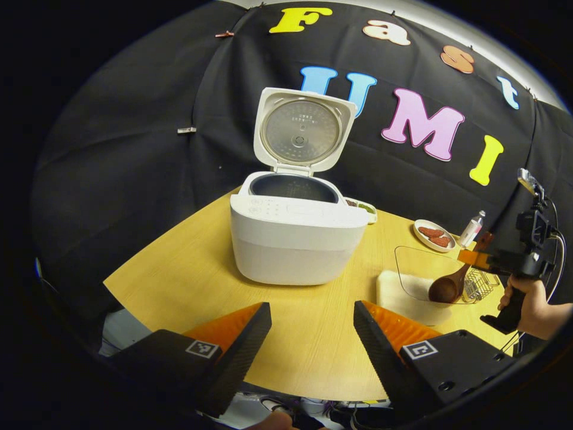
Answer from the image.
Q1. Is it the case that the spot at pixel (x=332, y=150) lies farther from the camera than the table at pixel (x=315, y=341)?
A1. Yes.

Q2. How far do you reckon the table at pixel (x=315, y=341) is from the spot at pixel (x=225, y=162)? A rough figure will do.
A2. Looks like 91 cm.

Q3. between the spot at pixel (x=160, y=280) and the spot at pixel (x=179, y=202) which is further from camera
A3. The spot at pixel (x=179, y=202) sits farther back.

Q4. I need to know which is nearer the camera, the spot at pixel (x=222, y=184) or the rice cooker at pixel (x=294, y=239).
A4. Closer: the rice cooker at pixel (x=294, y=239)

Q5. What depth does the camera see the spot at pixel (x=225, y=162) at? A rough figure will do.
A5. Roughly 90 cm.

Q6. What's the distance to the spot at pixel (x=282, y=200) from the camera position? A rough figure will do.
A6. Maybe 29 cm.

